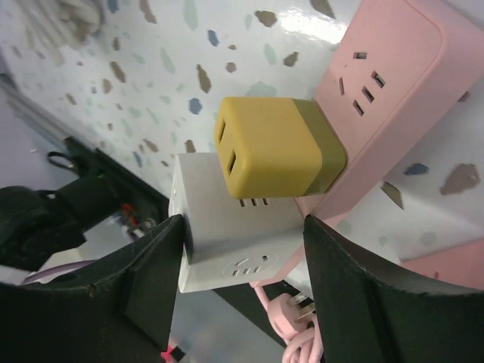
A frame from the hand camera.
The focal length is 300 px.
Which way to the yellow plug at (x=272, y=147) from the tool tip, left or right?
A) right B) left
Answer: A)
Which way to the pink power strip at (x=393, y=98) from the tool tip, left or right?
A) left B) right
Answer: B)
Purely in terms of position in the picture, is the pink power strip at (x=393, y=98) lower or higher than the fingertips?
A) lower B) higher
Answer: B)
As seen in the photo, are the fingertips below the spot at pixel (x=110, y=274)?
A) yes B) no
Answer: B)
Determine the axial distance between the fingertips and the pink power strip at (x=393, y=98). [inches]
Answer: 0.2 in
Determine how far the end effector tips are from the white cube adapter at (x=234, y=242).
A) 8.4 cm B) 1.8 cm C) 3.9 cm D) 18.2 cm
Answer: B)
